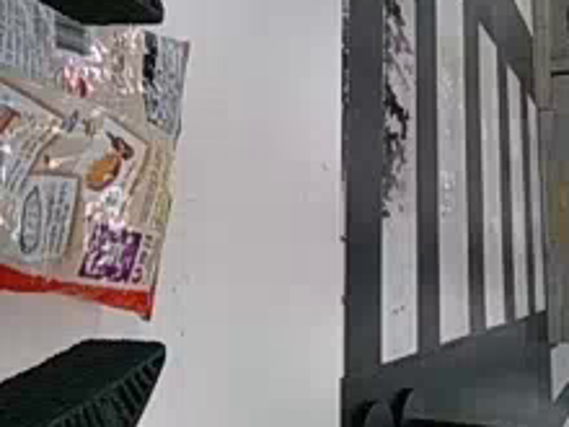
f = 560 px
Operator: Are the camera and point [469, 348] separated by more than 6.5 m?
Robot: No
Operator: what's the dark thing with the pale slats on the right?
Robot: it looks like a dark grey frame or rack with long pale strips or gaps, but i can't tell exactly what it is.
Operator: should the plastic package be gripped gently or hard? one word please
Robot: gently
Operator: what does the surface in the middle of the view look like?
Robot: it's a plain, smooth white surface.
